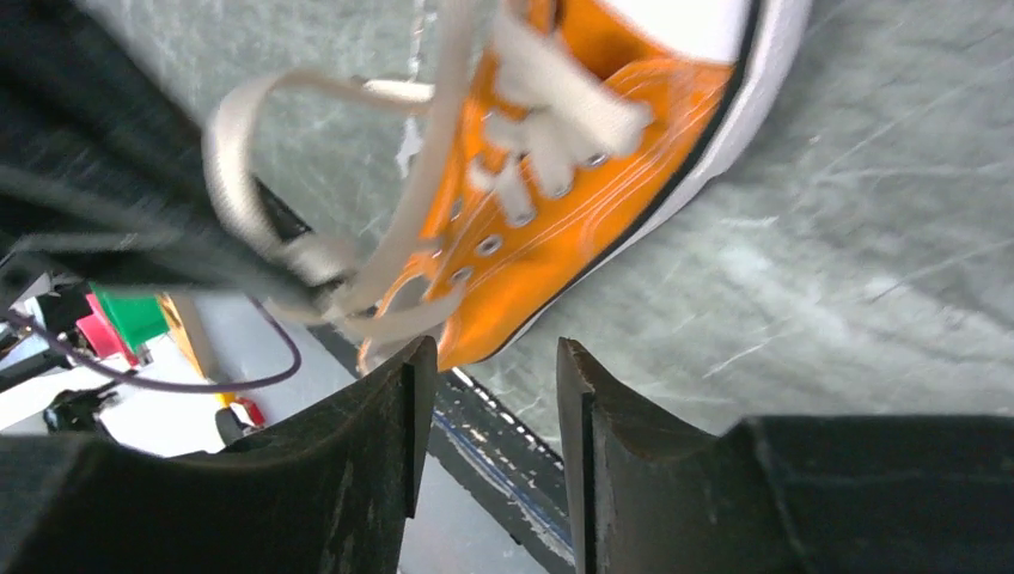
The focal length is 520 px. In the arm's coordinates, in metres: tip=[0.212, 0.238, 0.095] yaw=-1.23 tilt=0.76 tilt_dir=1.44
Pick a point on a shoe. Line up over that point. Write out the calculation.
Shoe: at (610, 108)
Where the gripper would land: (648, 242)
Gap right in the picture ≈ 0.012 m, ignoring height (the point only appears left of the landing spot because of the viewpoint)
Gap up in the picture ≈ 0.064 m
Picture right, in the arm's axes = (cos(yaw), sin(yaw)) = (cos(-1.23), sin(-1.23)) = (0.334, -0.942)
Picture up, in the arm's axes = (-sin(yaw), cos(yaw)) = (0.942, 0.334)
Move = gap right * picture right + gap up * picture up = 0.012 * (0.334, -0.942) + 0.064 * (0.942, 0.334) = (0.064, 0.010) m
New position = tip + move = (0.212, 0.238) + (0.064, 0.010) = (0.276, 0.248) m
Distance to move = sqrt(0.064^2 + 0.010^2) = 0.065 m
Lined up before the move (within 0.02 m)? 0.065 >= 0.02, so no
